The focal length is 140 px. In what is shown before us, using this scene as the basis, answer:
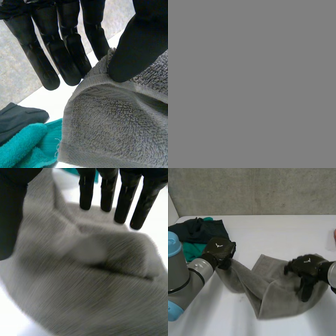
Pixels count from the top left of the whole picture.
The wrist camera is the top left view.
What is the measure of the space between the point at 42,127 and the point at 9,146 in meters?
0.060

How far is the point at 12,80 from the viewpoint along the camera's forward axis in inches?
24.05

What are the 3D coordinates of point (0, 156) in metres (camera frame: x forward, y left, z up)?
(0.199, 0.121, -0.105)

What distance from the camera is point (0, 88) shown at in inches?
23.33

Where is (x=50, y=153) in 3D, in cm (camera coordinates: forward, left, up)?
(24.3, 6.0, -12.3)

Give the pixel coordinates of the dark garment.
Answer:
(7, 120)

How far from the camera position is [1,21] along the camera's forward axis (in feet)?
1.847

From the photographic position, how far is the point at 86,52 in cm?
78.3

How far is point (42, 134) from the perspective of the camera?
0.832ft

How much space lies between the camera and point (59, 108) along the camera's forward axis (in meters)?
0.388

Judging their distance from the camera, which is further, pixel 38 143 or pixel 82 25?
pixel 82 25

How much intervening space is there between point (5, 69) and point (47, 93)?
0.216 metres

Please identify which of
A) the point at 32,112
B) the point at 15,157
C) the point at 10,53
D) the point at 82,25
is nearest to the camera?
the point at 15,157

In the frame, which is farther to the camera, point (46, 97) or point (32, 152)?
point (46, 97)

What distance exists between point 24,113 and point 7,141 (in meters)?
0.087

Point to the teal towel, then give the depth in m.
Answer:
(10, 148), 0.210 m

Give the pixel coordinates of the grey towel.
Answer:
(115, 122)

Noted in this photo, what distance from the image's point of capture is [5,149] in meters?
0.213

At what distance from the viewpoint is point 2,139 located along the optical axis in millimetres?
247

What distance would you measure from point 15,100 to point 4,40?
0.263 meters
